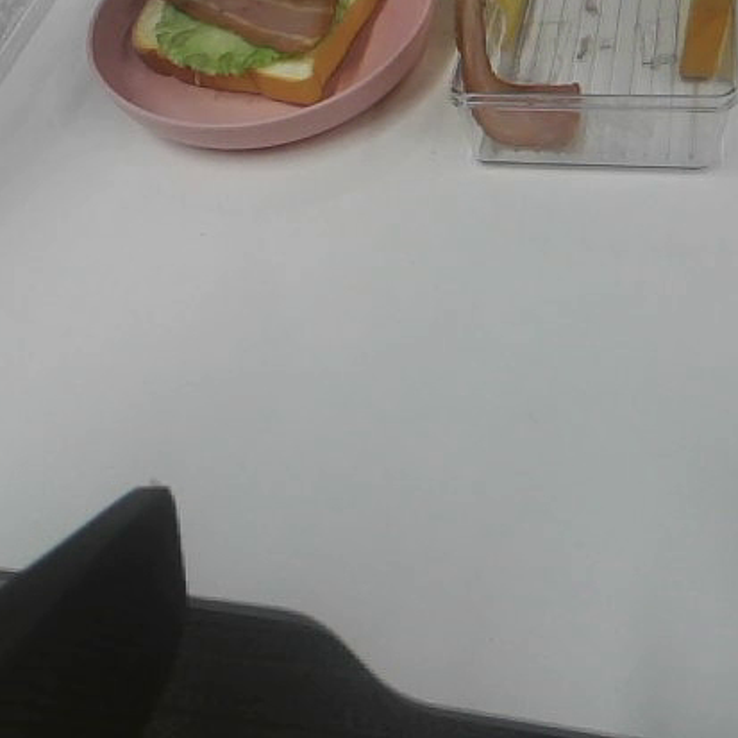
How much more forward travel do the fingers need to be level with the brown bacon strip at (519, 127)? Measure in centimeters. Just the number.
33.7
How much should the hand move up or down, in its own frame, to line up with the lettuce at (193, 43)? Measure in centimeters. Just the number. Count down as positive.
-3.0
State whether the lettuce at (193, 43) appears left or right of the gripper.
left
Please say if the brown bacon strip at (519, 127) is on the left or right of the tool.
right
